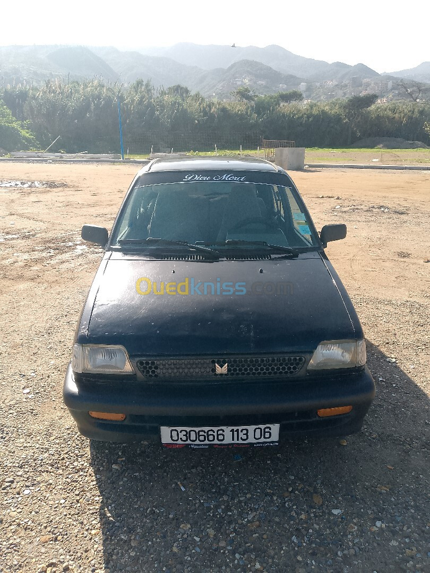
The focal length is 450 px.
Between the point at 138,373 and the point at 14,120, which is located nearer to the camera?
the point at 138,373

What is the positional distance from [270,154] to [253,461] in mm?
30024

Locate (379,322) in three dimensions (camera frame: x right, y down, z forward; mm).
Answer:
(1783, 393, 4871)

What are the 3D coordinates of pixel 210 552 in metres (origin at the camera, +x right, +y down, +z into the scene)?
(-0.02, 1.30, 2.21)

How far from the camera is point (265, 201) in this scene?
147 inches

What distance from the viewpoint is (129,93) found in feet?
175

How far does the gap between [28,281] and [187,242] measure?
3.73m

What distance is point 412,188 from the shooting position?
15766 mm

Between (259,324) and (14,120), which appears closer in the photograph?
(259,324)

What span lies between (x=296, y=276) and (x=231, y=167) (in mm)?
1414

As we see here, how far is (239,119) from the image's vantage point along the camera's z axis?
2042 inches

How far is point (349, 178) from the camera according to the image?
18766 millimetres

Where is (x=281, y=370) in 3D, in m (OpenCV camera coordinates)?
(0.36, 0.46, 2.48)

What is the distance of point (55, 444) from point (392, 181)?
17.5 meters

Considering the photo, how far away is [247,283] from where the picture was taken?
2.88 metres

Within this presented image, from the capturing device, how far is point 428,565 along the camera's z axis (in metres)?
2.13

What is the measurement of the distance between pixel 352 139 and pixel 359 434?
187ft

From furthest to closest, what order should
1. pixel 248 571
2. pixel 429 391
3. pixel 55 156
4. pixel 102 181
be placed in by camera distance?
pixel 55 156 → pixel 102 181 → pixel 429 391 → pixel 248 571

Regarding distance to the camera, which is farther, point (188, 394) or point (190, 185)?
point (190, 185)

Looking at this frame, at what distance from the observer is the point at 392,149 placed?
4597cm

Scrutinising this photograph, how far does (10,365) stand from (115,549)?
2268mm

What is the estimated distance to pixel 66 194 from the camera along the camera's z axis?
14.2 metres

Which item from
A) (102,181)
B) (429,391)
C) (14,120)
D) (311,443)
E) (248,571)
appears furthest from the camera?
(14,120)
